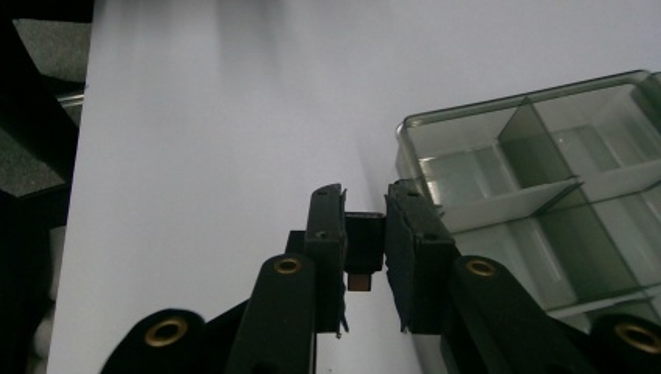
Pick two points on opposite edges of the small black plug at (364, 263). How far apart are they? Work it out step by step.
Real span ≈ 2.2 cm
Edge pixels: (364, 214), (364, 290)
Span in pixels = 290 - 214 = 76 px
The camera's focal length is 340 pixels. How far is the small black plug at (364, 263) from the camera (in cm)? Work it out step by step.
Distance from the camera = focal length × real span / span in pixels = 340 × 2.2 / 76 = 9.8 cm
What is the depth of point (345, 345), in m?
0.159
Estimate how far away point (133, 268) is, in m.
0.181
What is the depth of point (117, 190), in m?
0.203
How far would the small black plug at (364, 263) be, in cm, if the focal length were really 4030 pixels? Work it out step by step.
Distance from the camera = focal length × real span / span in pixels = 4030 × 2.2 / 76 = 116.7 cm
